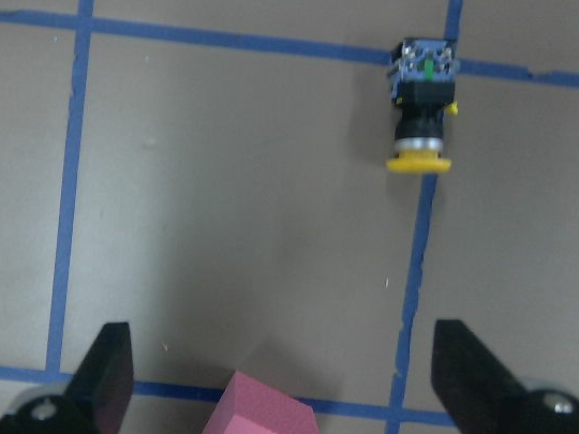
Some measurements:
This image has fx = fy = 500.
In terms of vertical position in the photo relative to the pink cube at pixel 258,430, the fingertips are further up.
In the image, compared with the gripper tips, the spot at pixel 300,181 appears higher.
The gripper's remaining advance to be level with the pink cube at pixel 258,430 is 101 mm.
